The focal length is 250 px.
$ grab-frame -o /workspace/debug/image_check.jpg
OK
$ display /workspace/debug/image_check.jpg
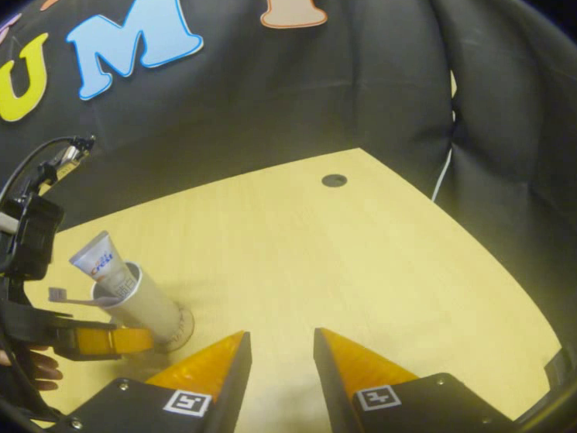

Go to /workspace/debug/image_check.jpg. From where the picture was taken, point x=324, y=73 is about 48.0 centimetres away.
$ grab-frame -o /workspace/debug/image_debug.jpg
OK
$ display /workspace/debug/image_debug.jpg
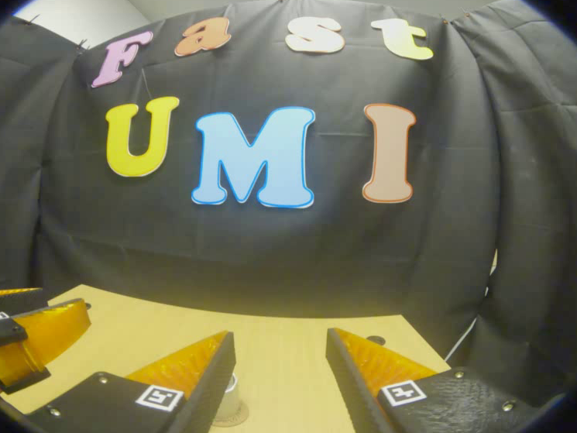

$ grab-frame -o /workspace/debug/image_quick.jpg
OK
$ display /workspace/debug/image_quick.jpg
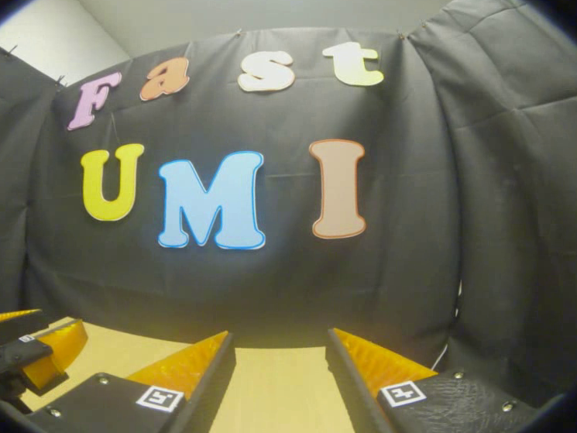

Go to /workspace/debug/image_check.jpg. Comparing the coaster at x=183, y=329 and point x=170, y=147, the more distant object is point x=170, y=147.
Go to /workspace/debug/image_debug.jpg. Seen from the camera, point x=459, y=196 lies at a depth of 57.8 centimetres.
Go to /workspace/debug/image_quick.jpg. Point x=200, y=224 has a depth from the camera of 69.4 centimetres.
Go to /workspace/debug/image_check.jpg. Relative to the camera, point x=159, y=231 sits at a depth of 46.7 centimetres.
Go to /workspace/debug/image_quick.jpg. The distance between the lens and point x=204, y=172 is 71.8 centimetres.
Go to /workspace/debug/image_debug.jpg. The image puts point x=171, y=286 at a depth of 68.7 centimetres.
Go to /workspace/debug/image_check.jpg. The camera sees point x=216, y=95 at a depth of 47.4 centimetres.
